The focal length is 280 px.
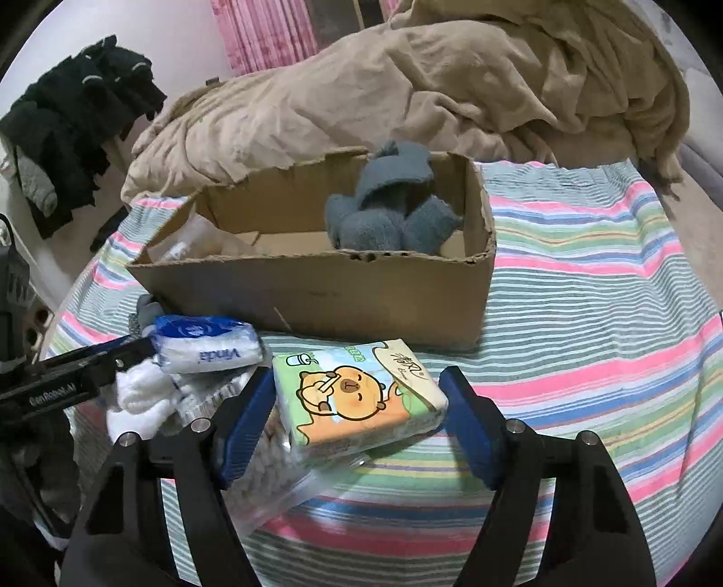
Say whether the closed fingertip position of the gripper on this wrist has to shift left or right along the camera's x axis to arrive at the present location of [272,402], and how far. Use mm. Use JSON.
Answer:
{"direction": "left", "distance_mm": 35}

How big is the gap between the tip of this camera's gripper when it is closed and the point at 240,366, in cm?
6.0

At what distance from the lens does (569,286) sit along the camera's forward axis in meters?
0.16

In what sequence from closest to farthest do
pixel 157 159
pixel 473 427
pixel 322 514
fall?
pixel 473 427, pixel 322 514, pixel 157 159

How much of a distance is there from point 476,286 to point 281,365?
85 millimetres

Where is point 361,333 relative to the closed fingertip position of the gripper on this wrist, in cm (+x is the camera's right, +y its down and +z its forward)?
(0.1, -1.6, 2.4)

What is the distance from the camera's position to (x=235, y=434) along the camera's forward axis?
0.07 meters

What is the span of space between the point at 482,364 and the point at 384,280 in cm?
7.3

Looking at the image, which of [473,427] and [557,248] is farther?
[557,248]

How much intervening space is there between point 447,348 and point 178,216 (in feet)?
0.83

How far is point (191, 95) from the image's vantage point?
0.53 m

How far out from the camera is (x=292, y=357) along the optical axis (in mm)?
109

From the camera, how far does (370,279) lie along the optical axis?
0.12m

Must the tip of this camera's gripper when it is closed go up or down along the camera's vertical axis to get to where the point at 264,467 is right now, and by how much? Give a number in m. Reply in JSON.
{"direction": "down", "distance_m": 0.038}

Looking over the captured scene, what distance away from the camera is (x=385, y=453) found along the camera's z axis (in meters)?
0.12

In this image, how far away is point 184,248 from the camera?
17.4 cm

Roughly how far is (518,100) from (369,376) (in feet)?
1.12

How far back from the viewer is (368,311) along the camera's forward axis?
0.14 metres

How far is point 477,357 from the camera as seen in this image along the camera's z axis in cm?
13.8

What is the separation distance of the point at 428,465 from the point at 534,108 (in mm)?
368

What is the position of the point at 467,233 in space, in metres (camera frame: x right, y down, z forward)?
(0.077, -0.044, 0.181)

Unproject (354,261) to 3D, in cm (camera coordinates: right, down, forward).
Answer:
(-0.1, -1.4, 11.1)

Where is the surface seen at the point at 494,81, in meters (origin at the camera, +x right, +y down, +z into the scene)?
(0.160, -0.251, 0.223)

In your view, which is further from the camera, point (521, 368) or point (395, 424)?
point (521, 368)

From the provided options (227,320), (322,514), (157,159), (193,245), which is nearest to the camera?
(322,514)

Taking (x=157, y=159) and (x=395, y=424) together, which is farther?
(x=157, y=159)

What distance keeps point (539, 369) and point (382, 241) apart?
111 mm
